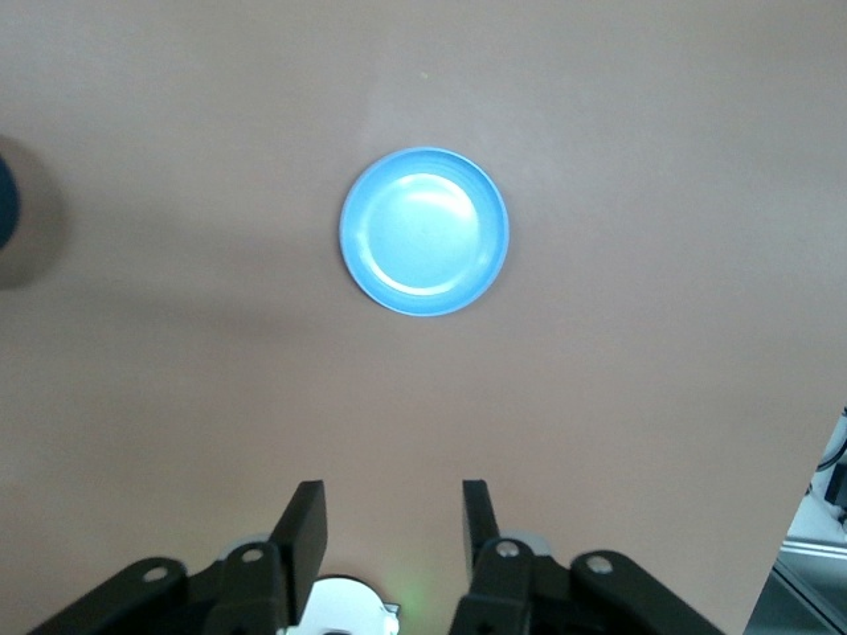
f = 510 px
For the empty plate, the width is 20 cm.
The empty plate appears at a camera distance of 62 cm.
